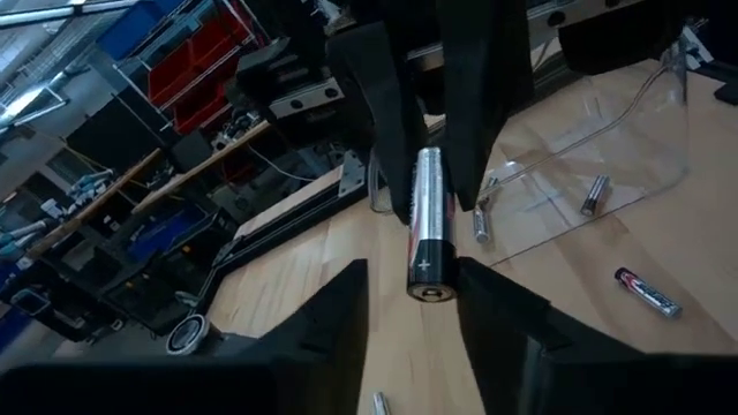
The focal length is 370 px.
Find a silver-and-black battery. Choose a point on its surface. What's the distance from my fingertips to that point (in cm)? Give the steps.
Where the fingertips would meet: pixel (406, 276), depth ≈ 11.0 cm
Silver-and-black battery: pixel (431, 249), depth ≈ 10.1 cm
Forward = object depth - fingertip depth = 10.1 - 11.0 = -0.9 cm
Right of the fingertips ≈ 0.6 cm
Down from the fingertips ≈ -0.9 cm
Straight-line distance = √(forward² + right² + down²) = √((-0.9)² + 0.6² + (-0.9)²) = 1.4 cm
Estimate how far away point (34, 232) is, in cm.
312.3
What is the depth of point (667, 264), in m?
0.25
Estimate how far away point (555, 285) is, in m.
0.29
